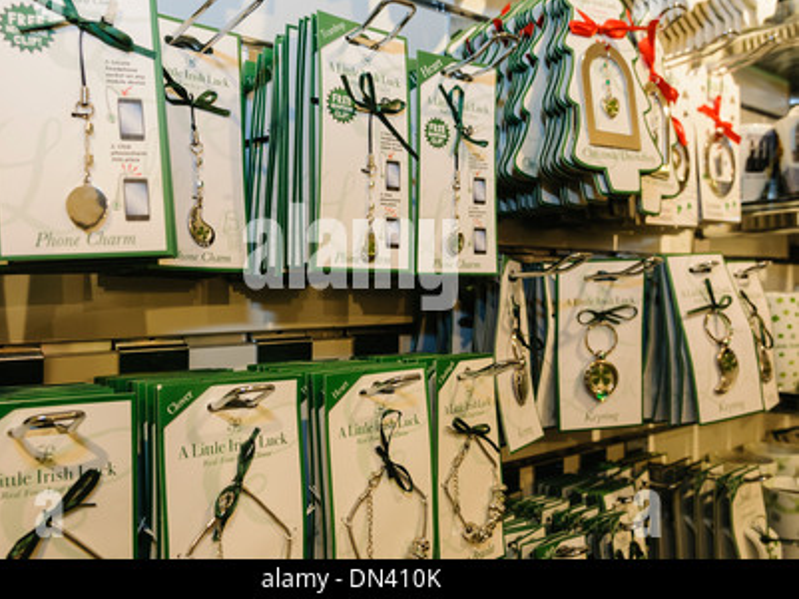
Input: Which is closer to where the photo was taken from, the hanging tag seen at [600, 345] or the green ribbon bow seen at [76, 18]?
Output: The green ribbon bow
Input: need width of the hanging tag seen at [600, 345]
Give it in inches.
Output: 2.3 inches
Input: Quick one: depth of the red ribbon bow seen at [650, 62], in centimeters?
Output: 65.3 centimeters
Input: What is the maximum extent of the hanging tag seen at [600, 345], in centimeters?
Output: 11.2 centimeters
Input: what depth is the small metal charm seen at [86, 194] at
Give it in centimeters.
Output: 43.1 centimeters
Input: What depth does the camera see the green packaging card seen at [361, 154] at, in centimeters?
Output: 51.7 centimeters
